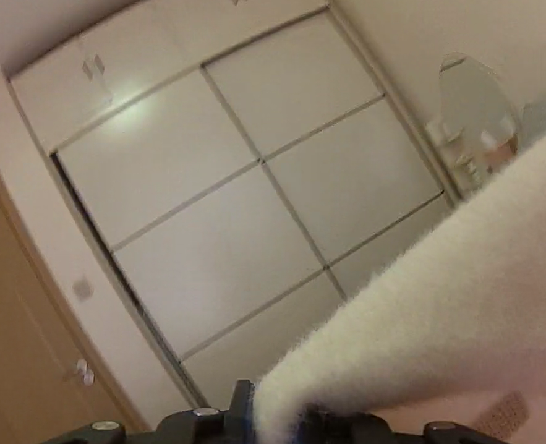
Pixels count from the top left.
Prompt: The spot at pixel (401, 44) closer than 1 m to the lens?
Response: No.

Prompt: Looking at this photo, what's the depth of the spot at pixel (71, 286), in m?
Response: 2.26

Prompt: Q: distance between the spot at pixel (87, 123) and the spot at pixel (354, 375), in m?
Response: 2.53

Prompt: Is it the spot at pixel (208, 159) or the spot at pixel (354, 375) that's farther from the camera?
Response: spot at pixel (208, 159)

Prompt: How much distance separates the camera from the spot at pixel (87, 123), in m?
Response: 2.34

